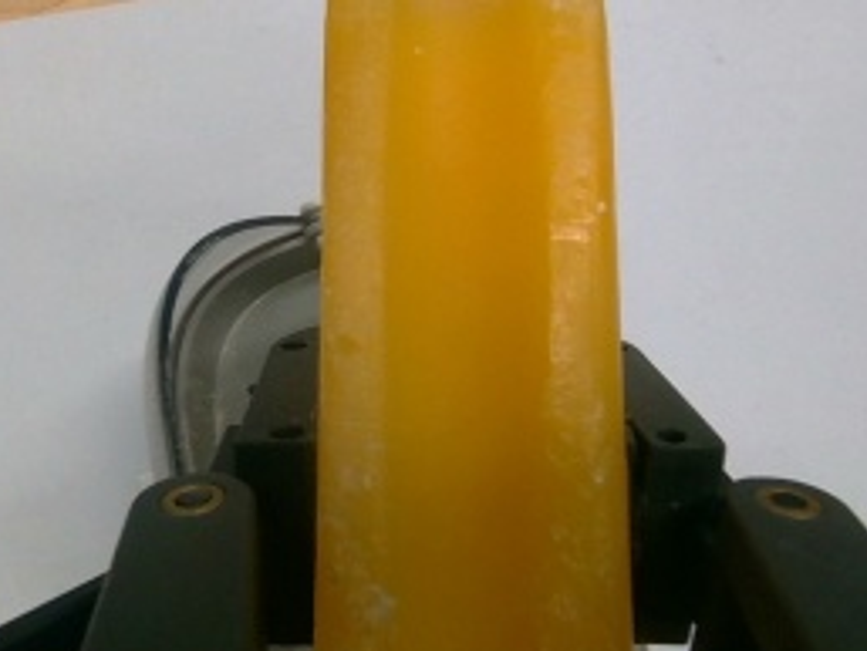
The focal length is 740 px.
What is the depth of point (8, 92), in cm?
19.2
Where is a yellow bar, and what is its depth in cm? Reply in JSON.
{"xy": [473, 551], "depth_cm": 7.2}
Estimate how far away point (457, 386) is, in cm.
7.4
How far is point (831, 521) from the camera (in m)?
0.072
